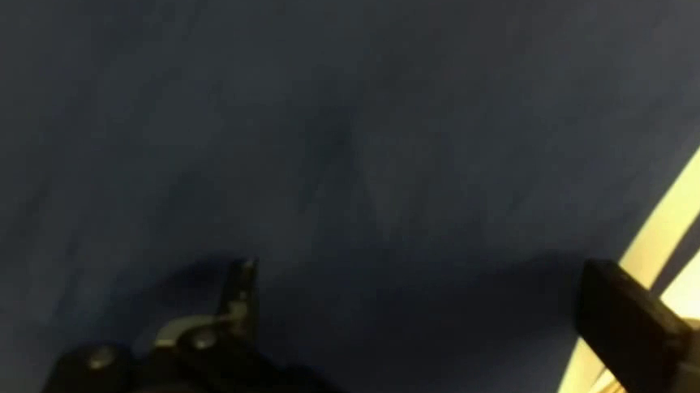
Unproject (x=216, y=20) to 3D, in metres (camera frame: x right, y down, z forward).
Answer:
(-0.033, -0.044, 0.147)

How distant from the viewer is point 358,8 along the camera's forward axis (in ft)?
0.500

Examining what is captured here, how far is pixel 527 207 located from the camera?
6.98 inches

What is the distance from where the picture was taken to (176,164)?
156 mm

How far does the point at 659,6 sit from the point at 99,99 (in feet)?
0.489

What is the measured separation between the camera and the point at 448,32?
158mm

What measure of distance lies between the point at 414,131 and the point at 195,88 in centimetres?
6.0

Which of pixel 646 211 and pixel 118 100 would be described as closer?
pixel 118 100

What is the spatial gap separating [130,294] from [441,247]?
0.091 metres

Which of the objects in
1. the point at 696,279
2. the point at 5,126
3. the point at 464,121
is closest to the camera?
the point at 5,126

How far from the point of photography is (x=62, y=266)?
0.159m

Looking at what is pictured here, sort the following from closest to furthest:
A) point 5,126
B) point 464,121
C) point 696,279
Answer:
point 5,126
point 464,121
point 696,279

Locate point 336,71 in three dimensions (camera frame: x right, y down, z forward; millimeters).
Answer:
(-4, -33, 156)

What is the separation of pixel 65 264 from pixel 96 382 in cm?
7.3

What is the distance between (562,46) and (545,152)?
29 mm

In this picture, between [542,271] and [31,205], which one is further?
[542,271]

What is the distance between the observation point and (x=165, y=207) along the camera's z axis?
15.9 cm

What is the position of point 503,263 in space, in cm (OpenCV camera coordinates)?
(4.5, 2.0, 18.1)

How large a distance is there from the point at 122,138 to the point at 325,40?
59 millimetres

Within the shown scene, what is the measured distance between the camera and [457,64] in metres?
0.161

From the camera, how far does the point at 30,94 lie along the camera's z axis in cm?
14.3

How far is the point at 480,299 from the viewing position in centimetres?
18.4

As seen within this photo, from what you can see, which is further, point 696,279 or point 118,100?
point 696,279
